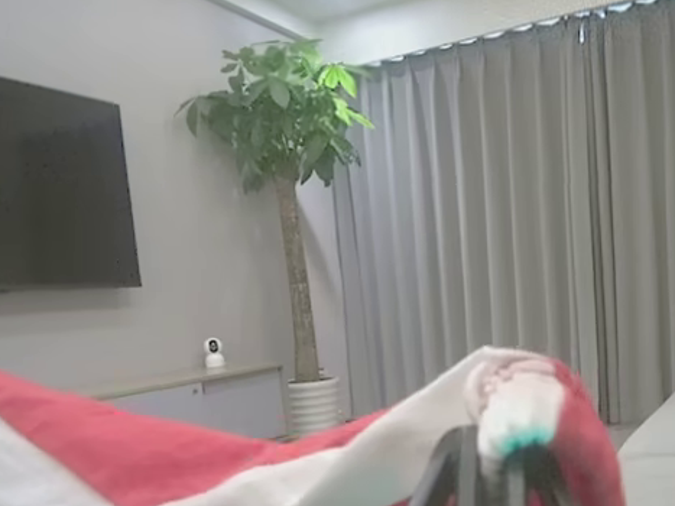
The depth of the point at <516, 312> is 378.4 centimetres.
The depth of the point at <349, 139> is 394.2 centimetres.
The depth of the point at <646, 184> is 344.8 centimetres.
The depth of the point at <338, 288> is 440.6 centimetres.
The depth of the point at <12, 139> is 282.6 centimetres.
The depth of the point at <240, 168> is 383.8 centimetres.
